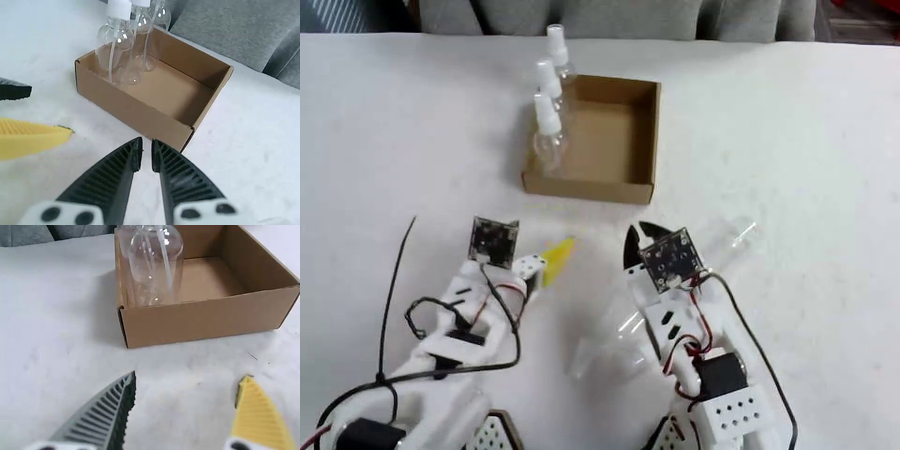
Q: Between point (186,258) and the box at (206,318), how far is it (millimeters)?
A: about 163mm
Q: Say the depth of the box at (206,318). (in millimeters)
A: about 200mm
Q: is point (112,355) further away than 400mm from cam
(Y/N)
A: N
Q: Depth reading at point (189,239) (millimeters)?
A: about 301mm
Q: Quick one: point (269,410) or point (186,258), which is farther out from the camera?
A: point (186,258)
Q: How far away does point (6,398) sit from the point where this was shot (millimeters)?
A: about 178mm
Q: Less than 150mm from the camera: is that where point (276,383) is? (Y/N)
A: N
